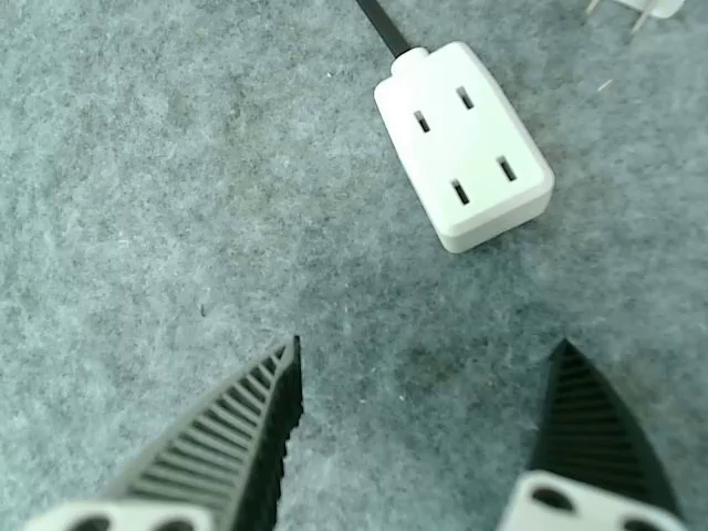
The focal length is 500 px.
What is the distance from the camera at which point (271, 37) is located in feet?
0.545

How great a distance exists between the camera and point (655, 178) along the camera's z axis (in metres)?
0.128

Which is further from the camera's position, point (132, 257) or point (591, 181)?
point (132, 257)

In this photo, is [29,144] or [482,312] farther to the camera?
[29,144]

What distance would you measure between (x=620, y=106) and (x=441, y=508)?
116mm

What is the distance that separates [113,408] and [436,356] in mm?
107

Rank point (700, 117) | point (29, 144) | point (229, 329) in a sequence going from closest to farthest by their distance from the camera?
point (700, 117) → point (229, 329) → point (29, 144)

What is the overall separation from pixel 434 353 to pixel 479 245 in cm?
3.3

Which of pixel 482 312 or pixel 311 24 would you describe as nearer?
pixel 482 312

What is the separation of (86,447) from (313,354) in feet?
0.280

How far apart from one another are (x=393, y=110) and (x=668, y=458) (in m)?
0.108

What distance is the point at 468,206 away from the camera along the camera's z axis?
0.394 ft

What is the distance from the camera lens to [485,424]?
5.18 inches

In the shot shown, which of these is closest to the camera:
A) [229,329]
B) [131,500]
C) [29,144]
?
[131,500]

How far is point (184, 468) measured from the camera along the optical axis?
0.082m

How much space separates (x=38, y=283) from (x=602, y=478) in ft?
0.605

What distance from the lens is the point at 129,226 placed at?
0.172m

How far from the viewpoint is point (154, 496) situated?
0.077 meters

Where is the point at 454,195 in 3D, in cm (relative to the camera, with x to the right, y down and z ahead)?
(2.5, -1.7, 12.1)

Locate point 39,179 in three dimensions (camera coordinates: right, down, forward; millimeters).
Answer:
(-117, -32, 187)

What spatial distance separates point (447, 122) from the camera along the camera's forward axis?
12.5 cm

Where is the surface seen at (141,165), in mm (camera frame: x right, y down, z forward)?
(-73, -35, 174)

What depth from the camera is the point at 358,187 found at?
151 mm
